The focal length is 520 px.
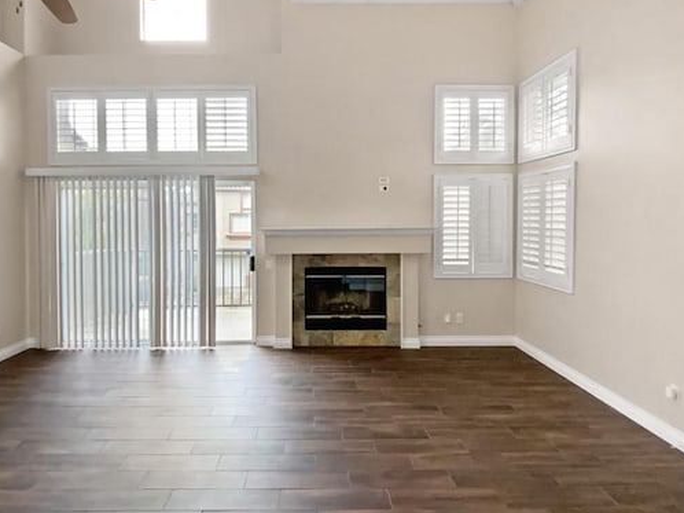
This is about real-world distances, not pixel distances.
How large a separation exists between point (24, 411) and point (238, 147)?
137 inches

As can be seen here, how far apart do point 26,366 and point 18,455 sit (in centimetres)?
226

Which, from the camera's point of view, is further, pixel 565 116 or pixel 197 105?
pixel 197 105

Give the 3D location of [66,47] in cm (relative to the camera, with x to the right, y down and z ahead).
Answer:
(-330, -250, 601)

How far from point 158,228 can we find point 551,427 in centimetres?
430

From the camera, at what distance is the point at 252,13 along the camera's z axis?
618 centimetres

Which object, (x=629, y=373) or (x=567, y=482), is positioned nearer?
(x=567, y=482)

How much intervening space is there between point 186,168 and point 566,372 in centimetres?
438

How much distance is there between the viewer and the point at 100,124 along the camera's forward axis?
5.74 meters

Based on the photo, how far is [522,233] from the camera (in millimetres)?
5822

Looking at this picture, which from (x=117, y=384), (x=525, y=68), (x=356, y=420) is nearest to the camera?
(x=356, y=420)

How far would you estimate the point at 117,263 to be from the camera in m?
5.66

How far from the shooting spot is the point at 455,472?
291 cm

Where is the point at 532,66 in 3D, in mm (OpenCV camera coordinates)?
(1973, -1976, 5624)

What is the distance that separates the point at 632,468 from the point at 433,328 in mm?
3154

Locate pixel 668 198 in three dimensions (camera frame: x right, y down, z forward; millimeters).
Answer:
(2096, -368, 3513)

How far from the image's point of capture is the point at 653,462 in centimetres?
313

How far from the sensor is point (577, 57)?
15.3ft

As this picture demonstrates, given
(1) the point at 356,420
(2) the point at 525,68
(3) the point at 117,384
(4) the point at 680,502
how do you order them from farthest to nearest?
(2) the point at 525,68, (3) the point at 117,384, (1) the point at 356,420, (4) the point at 680,502

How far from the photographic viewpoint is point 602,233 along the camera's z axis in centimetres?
427

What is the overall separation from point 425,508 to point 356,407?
1430 millimetres

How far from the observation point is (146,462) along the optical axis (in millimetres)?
2917

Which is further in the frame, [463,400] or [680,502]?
[463,400]
